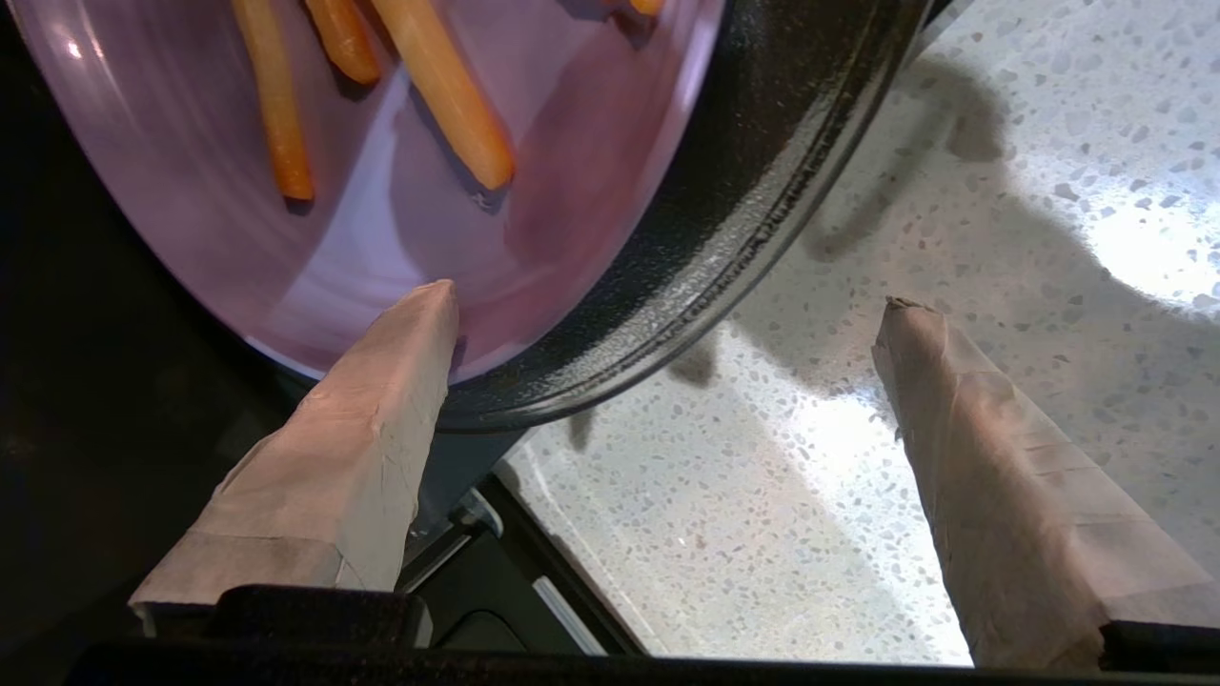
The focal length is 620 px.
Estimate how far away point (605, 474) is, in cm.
24.9
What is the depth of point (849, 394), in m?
0.191
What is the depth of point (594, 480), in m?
0.252
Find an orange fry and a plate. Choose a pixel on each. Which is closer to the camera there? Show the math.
Orange fry: pixel (438, 72), depth ≈ 13.8 cm
Plate: pixel (294, 270), depth ≈ 17.5 cm
Depths: 13.8 < 17.5
Closer: orange fry
